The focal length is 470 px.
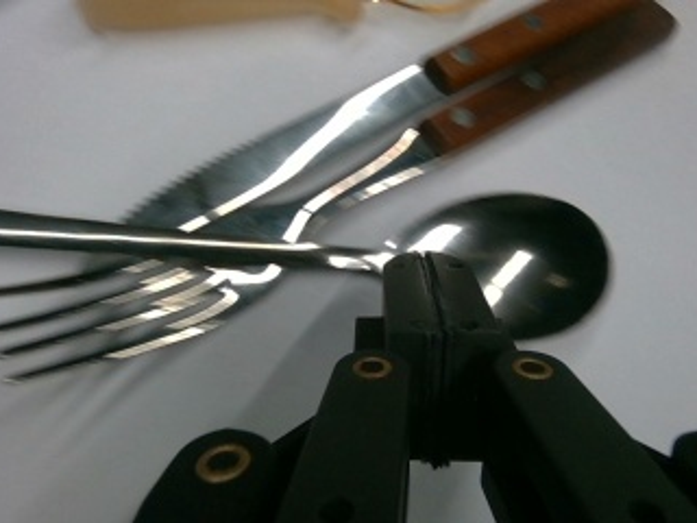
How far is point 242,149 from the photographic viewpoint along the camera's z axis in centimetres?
12.9

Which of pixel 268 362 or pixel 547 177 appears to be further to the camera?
pixel 547 177

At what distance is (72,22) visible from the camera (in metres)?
0.147

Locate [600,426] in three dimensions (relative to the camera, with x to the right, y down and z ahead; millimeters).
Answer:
(31, 20, 55)

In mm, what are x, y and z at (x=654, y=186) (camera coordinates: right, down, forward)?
(91, -22, 134)

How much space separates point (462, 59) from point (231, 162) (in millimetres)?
72

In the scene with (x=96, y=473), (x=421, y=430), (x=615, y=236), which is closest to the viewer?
(x=421, y=430)

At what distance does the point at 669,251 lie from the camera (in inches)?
4.96

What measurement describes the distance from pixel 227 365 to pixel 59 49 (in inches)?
4.24

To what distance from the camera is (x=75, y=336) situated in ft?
0.359

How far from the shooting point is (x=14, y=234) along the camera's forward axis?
118mm

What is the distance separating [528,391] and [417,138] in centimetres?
8.3

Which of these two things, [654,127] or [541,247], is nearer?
[541,247]

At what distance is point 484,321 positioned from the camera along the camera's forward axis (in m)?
0.077

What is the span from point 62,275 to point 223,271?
0.122ft

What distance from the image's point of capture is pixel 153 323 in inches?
4.35

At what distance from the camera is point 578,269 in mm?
117

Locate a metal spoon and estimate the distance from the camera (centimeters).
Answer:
[512, 266], 10.4 centimeters

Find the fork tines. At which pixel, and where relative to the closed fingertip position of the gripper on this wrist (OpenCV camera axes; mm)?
[127,317], offset (-67, 5, -2)
